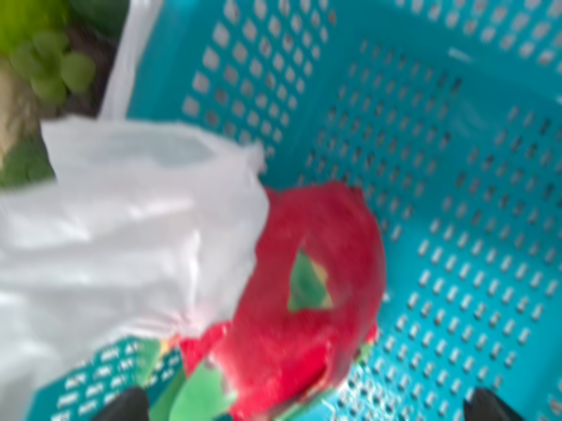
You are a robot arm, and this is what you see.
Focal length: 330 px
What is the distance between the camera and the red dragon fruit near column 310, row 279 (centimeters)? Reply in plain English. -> That's 12.9 cm.
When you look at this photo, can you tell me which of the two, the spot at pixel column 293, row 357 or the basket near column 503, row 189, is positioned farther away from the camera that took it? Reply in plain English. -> The basket near column 503, row 189 is further away.
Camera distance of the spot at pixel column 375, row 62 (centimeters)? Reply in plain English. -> I'd estimate 21.0 cm.
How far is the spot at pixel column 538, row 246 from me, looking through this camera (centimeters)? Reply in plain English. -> The depth is 18.0 cm.
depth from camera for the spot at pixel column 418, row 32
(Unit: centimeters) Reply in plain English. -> It's about 19.9 cm away.
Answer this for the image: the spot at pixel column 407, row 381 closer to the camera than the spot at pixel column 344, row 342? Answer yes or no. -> no
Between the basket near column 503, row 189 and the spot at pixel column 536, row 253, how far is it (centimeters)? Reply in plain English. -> roughly 4.0 cm
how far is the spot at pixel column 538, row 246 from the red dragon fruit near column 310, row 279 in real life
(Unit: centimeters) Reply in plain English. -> Approximately 14.9 cm.
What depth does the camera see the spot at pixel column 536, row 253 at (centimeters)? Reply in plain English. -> It's about 18.1 cm away.
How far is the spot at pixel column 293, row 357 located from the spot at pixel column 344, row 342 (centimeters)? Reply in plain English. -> Straight line: 2.4 cm.
